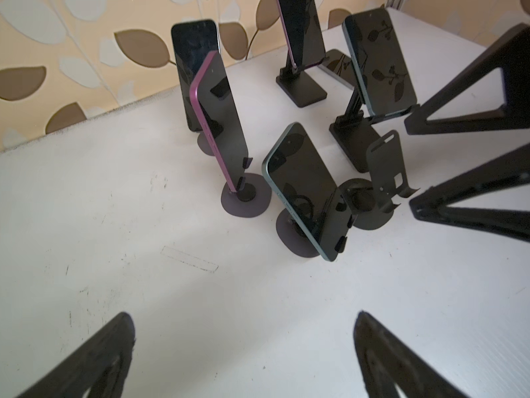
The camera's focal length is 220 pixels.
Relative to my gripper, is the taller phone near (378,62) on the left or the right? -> Going by the photo, right.
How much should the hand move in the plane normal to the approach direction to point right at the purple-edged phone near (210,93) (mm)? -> It's 30 mm to the left and 76 mm up in the gripper's frame.
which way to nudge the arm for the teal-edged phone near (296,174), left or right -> That's right.
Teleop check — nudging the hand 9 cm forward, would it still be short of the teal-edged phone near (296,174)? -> Yes
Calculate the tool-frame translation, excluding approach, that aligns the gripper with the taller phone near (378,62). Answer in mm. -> The alignment correction needed for the taller phone near (378,62) in the end effector's frame is 197 mm to the right and 107 mm up.
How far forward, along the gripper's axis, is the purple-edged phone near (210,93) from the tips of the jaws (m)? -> Close to 0.177 m.
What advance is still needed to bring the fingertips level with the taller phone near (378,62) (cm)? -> It's 30.2 cm.
